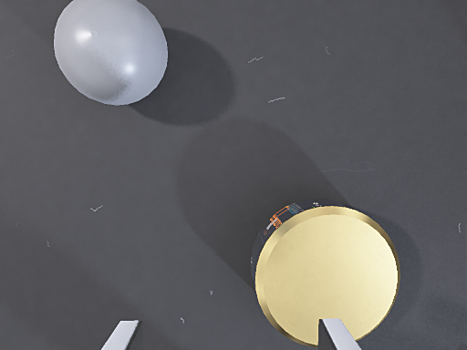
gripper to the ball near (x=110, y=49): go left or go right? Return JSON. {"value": "left"}
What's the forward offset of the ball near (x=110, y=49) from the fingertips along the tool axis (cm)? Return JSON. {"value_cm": 4.3}
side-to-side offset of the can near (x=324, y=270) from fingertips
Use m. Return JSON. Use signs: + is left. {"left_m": -0.053}
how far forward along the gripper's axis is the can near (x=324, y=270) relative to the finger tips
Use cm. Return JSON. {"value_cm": 6.4}
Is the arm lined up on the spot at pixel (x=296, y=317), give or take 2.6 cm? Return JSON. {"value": false}
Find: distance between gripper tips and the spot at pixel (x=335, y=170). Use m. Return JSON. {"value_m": 0.134}
